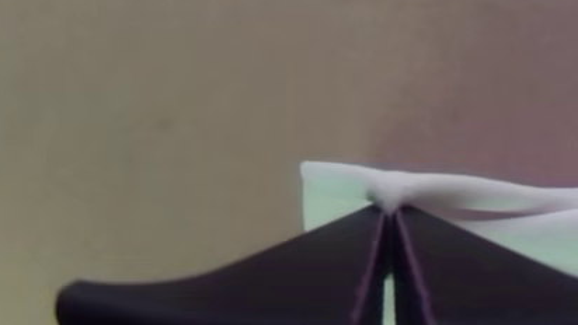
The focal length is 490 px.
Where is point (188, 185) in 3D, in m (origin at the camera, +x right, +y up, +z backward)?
(-0.049, -0.012, -0.233)

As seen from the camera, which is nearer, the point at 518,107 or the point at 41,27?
the point at 518,107

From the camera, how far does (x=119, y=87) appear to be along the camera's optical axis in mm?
246

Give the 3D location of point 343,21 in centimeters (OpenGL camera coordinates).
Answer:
(2.6, 6.9, -23.0)

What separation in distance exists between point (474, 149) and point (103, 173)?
186 millimetres

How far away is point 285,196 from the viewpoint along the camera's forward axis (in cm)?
22.4

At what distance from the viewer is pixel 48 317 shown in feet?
0.779

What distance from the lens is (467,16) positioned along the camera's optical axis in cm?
22.1

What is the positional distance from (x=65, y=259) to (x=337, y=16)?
194 mm

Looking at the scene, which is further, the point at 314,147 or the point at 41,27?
the point at 41,27

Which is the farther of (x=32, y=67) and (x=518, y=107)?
(x=32, y=67)

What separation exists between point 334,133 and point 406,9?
0.072 metres

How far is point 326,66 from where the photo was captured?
0.750ft

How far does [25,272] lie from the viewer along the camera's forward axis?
0.796 feet

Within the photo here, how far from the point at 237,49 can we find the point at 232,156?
5.3 cm

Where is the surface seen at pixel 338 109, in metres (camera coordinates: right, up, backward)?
(0.023, 0.025, -0.225)

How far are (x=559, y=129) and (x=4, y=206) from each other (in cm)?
30.4

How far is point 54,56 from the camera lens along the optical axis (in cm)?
25.6

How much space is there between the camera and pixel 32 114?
0.832 ft

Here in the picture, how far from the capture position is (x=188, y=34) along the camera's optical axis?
24.3cm

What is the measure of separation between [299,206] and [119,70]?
0.394 ft
